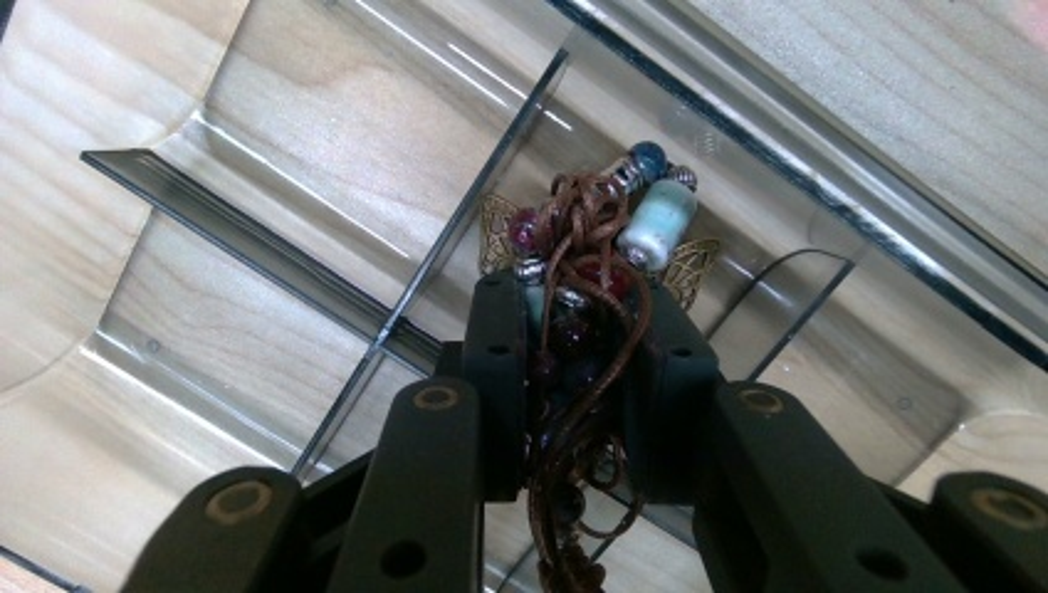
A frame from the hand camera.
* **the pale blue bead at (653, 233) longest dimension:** 0.014 metres.
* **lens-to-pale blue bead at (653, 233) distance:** 0.086 metres.
